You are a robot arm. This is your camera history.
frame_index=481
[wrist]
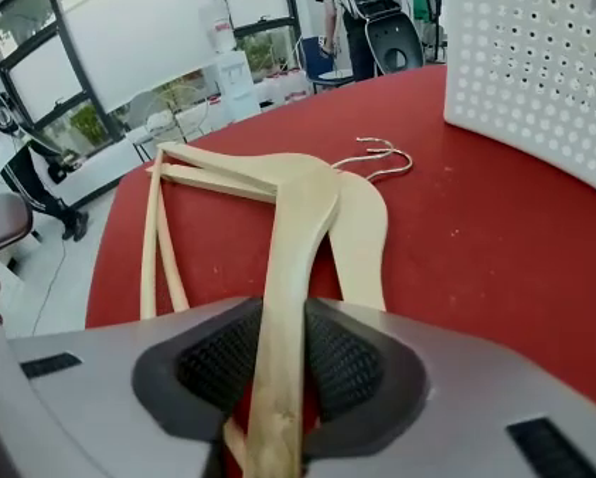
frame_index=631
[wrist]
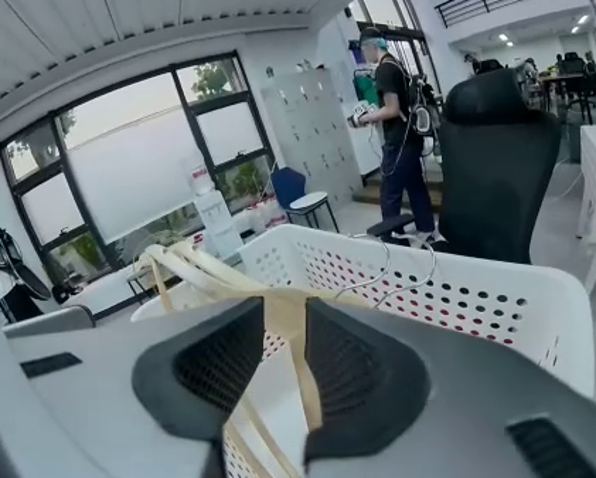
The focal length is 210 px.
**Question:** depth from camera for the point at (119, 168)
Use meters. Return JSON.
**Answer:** {"answer_m": 2.11}

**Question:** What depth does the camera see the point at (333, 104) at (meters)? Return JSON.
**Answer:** {"answer_m": 2.44}

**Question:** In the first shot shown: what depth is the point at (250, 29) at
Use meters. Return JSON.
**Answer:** {"answer_m": 1.77}

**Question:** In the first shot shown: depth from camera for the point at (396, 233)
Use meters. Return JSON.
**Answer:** {"answer_m": 0.15}

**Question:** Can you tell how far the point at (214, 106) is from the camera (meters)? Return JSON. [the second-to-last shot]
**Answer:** {"answer_m": 1.71}

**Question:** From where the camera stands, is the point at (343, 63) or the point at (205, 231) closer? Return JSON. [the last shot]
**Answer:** {"answer": "point at (205, 231)"}

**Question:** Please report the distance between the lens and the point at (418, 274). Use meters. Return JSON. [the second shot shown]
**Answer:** {"answer_m": 0.19}

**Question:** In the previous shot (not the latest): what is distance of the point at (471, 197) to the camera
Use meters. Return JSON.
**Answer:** {"answer_m": 0.16}

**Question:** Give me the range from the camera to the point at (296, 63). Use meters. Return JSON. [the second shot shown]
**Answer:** {"answer_m": 2.50}

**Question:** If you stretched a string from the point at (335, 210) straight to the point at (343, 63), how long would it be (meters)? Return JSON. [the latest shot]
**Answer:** {"answer_m": 2.52}

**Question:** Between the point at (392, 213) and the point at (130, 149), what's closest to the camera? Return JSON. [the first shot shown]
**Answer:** {"answer": "point at (392, 213)"}

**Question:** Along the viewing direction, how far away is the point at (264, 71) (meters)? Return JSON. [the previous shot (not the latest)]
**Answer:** {"answer_m": 2.29}

